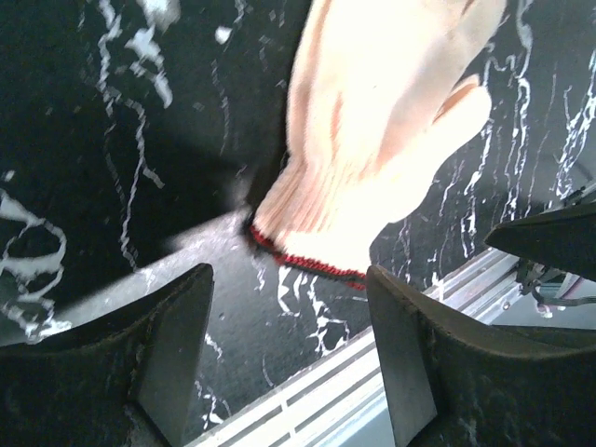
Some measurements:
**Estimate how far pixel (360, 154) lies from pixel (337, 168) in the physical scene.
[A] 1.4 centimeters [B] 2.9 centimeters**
[A] 1.4 centimeters

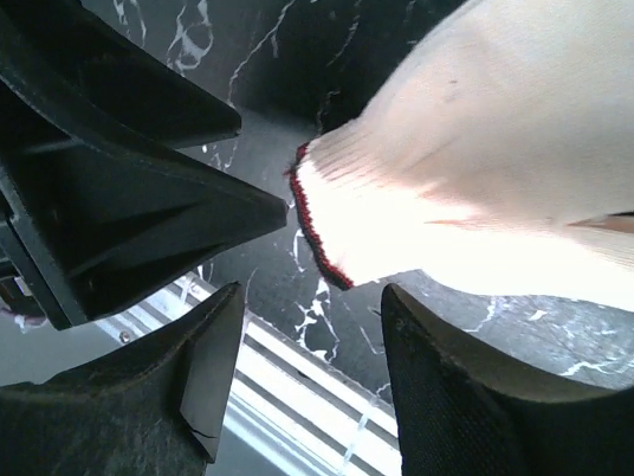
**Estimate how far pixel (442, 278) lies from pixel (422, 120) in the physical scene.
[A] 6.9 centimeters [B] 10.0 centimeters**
[A] 6.9 centimeters

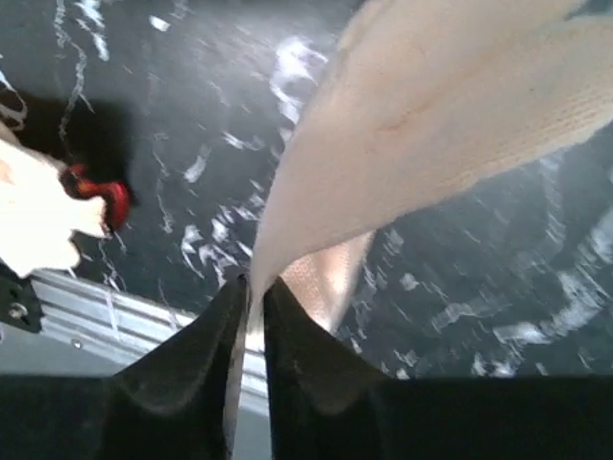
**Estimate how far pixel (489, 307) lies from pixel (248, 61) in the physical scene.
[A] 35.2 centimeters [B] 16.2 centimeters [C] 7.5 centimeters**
[B] 16.2 centimeters

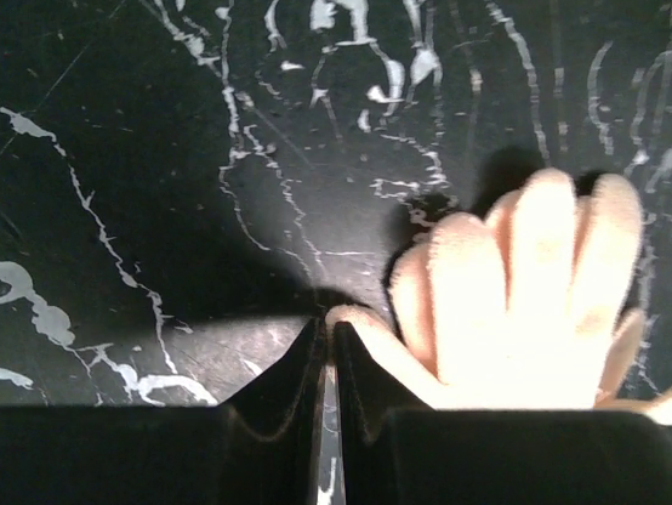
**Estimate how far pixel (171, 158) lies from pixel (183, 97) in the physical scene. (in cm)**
1.6 centimeters

